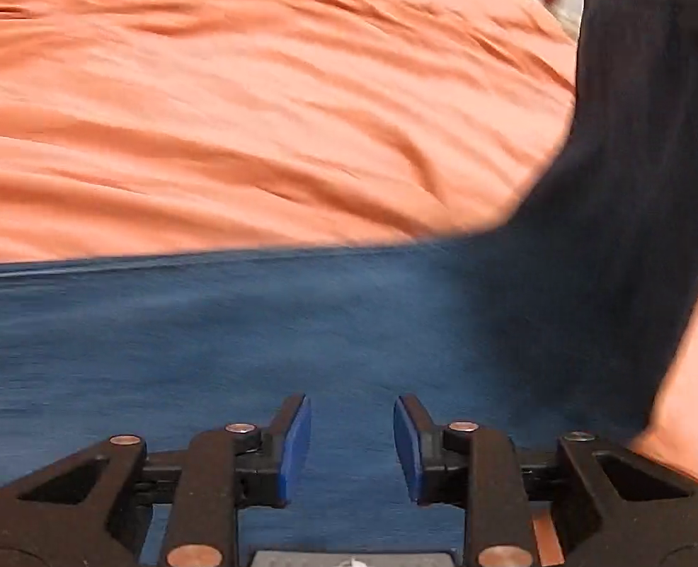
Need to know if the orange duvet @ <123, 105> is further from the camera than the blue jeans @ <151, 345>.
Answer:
Yes
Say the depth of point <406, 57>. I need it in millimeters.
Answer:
Close to 679 mm.
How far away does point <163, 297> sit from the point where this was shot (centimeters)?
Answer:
I'd estimate 28.3 cm.
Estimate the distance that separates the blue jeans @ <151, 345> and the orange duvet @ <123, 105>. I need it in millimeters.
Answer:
About 332 mm.
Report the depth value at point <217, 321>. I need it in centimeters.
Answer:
28.6 cm or so.
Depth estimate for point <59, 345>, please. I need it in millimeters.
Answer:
It's about 244 mm away.
